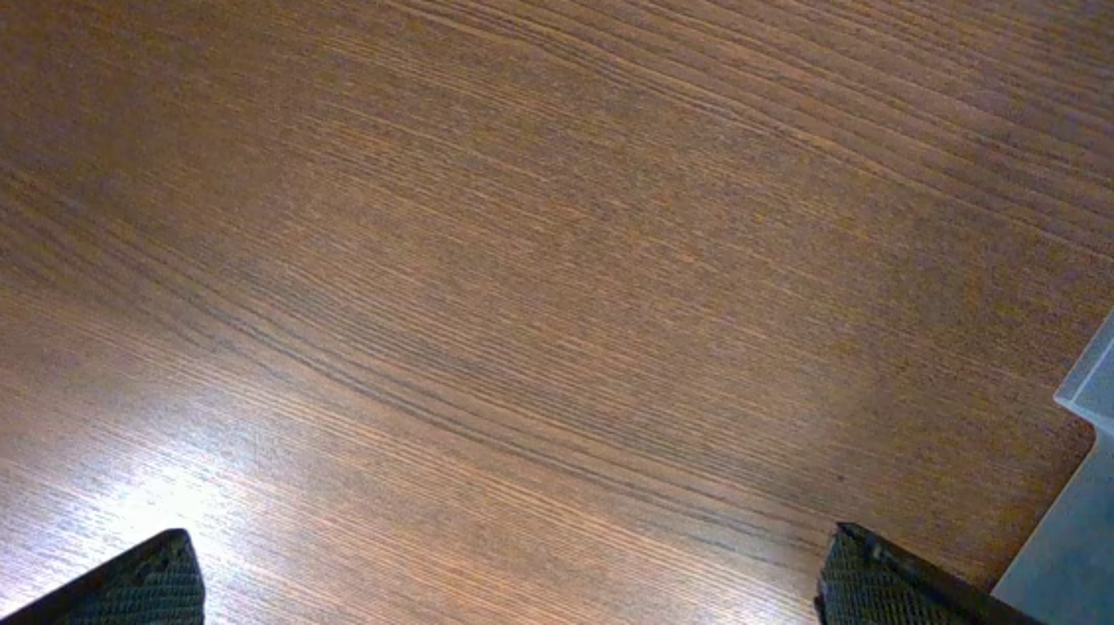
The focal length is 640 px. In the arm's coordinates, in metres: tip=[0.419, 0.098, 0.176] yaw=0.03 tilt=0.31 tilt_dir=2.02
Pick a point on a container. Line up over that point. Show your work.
Container: pixel (1105, 493)
Going straight down, the gripper lands at: (571, 342)
Error right in the picture ≈ 0.219 m
Error up in the picture ≈ -0.057 m
Picture right, in the arm's axes = (cos(yaw), sin(yaw)) = (cos(0.03), sin(0.03)) = (1.000, 0.030)
Picture up, in the arm's axes = (-sin(yaw), cos(yaw)) = (-0.030, 1.000)
Move = error right × picture right + error up × picture up = 0.219 × (1.000, 0.030) + (-0.057) × (-0.030, 1.000) = (0.221, -0.050) m
Target = tip + move = (0.419, 0.098) + (0.221, -0.050) = (0.640, 0.048) m
Distance to move = √(0.221² + (-0.050)²) = 0.227 m
Already lined up (within 0.02 m)? 0.227 ≥ 0.02, so no
